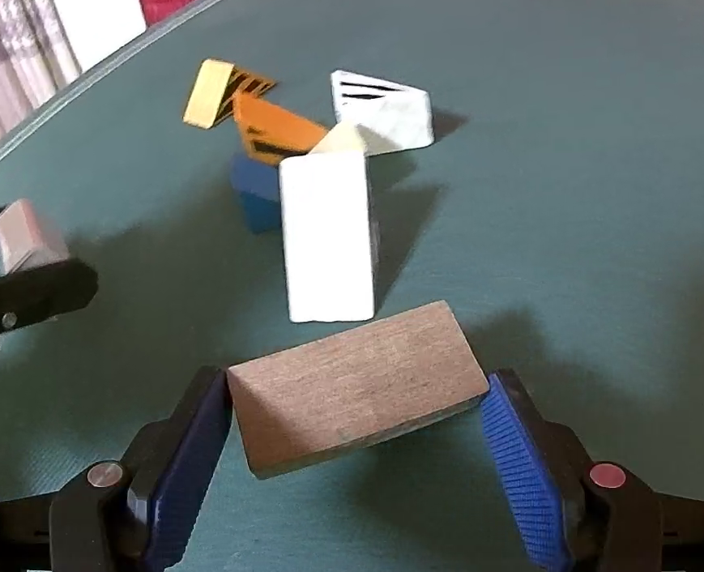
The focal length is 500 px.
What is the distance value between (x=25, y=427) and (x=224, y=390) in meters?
0.118

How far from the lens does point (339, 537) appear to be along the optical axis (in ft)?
0.422

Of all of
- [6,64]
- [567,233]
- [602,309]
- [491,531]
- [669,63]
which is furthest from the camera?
[6,64]

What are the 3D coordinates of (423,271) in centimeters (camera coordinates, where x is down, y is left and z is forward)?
(-0.5, -2.7, 18.5)

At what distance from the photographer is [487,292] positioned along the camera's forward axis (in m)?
0.174

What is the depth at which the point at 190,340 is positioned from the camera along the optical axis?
0.182 meters

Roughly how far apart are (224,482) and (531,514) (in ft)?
0.324

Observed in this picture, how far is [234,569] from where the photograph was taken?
0.412ft

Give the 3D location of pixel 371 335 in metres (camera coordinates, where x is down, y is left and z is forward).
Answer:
(0.012, -0.005, 0.124)

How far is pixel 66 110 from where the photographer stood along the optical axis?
0.361 m

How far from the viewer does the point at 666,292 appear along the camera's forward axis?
0.519 feet

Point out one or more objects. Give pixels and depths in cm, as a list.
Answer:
- brown wooden block [356,397]: 11.5 cm

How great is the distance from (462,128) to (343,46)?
0.142 m

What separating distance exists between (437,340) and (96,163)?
26.3cm

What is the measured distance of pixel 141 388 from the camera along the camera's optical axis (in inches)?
6.73

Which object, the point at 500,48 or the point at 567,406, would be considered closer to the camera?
the point at 567,406

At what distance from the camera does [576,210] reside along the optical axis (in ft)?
0.628
